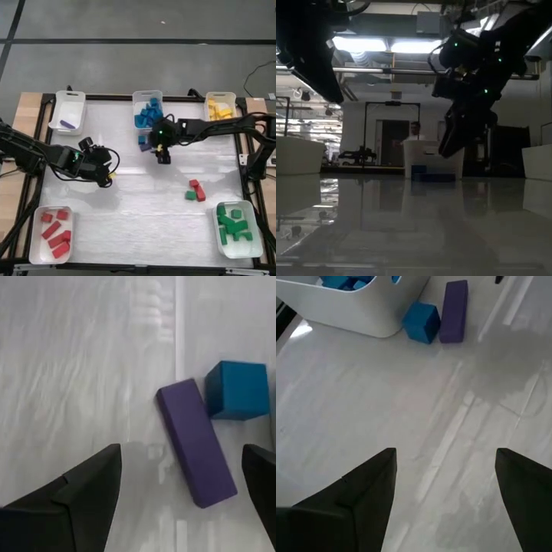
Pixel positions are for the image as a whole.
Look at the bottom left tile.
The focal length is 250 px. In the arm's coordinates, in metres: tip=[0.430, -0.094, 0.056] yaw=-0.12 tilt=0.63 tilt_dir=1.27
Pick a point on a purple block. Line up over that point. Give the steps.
Purple block: pixel (196, 454)
Going straight down, the gripper lands at: (160, 464)
Error right in the picture ≈ 0.019 m
Error up in the picture ≈ 0.005 m
Picture right, in the arm's axes = (cos(yaw), sin(yaw)) = (cos(-0.12), sin(-0.12)) = (0.993, -0.120)
Picture up, in the arm's axes = (-sin(yaw), cos(yaw)) = (0.120, 0.993)
Move = error right * picture right + error up * picture up = 0.019 * (0.993, -0.120) + 0.005 * (0.120, 0.993) = (0.019, 0.003) m
New position = tip + move = (0.430, -0.094) + (0.019, 0.003) = (0.449, -0.091) m
Length of the move = sqrt(0.019^2 + 0.003^2) = 0.019 m
Lined up before the move (within 0.02 m)? 0.019 < 0.02, so yes
